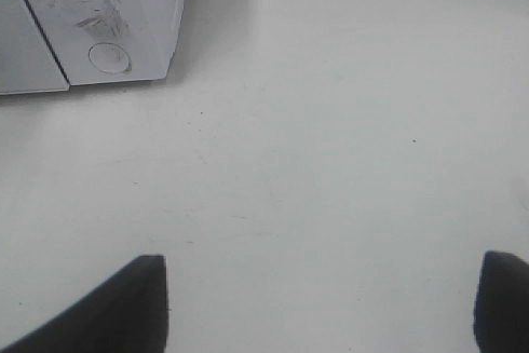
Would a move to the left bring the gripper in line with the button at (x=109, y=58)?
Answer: yes
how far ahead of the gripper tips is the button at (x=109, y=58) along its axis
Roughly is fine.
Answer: approximately 0.40 m
